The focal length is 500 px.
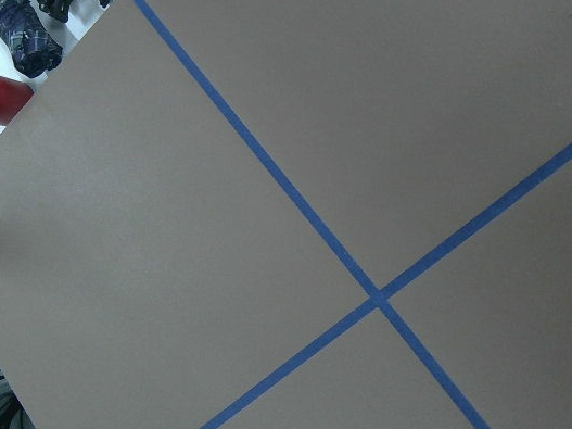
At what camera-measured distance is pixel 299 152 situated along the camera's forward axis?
462 mm

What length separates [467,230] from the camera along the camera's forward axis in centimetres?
42.0

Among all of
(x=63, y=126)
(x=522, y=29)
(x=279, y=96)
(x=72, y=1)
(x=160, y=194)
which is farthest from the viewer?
(x=72, y=1)

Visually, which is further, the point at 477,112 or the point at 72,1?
the point at 72,1

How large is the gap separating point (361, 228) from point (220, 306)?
0.156 meters

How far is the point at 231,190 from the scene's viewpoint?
48.3cm

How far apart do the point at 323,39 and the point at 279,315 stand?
254 millimetres

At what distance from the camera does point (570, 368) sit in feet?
1.308

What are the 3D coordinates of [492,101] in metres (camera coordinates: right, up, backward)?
(0.166, 0.091, -0.413)

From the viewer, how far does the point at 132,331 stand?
0.517 metres

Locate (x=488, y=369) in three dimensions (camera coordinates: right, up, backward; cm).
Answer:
(16.5, -12.6, -41.6)

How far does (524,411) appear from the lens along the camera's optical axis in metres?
0.409

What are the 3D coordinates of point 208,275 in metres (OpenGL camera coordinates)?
(-0.075, -0.059, -0.491)

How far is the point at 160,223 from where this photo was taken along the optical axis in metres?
0.507

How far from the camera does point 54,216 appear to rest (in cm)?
54.6

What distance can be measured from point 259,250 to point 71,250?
0.717 feet

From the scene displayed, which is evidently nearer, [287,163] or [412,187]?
[412,187]

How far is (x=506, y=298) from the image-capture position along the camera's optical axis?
0.412 m

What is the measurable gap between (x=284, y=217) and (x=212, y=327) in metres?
0.131

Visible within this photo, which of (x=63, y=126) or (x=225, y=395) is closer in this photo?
(x=225, y=395)

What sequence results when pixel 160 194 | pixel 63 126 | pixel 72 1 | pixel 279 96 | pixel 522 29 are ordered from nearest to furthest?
pixel 522 29
pixel 279 96
pixel 160 194
pixel 63 126
pixel 72 1

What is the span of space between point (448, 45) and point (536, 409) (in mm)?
302

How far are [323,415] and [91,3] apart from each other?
1.863ft
